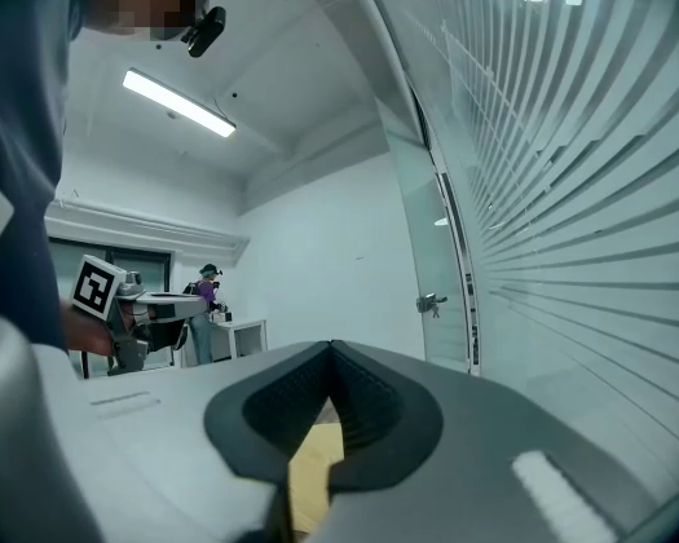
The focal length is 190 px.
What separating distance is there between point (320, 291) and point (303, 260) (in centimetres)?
47.0

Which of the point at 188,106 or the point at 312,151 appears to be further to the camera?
the point at 312,151

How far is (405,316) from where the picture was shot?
6.188 feet

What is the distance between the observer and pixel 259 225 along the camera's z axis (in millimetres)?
2962

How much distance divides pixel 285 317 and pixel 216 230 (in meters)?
1.62

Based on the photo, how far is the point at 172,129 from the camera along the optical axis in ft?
5.73

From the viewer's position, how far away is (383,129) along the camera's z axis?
198.7 centimetres

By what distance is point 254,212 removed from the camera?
3050 millimetres

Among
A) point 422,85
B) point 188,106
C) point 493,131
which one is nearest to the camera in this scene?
point 493,131

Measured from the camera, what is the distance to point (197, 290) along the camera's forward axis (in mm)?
2142

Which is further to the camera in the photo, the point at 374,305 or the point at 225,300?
the point at 225,300

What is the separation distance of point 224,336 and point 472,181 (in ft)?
11.32

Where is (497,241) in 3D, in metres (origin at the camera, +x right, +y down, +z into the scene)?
(0.412, -0.068, 0.427)

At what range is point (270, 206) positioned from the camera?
2.86 metres

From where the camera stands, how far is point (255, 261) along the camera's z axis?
295.0 centimetres

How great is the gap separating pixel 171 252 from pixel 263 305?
5.460 feet

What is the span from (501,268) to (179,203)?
11.935 feet

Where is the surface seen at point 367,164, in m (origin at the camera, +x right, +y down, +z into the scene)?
(0.352, -1.263, 2.091)

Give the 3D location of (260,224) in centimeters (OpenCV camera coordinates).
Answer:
(-128.6, -75.3, 294.4)

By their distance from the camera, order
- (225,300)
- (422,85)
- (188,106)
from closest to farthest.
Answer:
(422,85) → (188,106) → (225,300)

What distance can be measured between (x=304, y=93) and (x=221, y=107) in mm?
1109

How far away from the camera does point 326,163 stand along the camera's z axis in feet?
7.83
